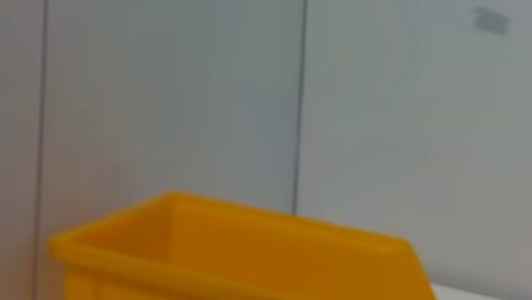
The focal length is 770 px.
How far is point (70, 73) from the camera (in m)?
0.504
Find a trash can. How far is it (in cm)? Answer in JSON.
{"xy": [229, 263], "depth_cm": 53.1}
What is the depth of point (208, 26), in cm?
64.8
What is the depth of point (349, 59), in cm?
79.4
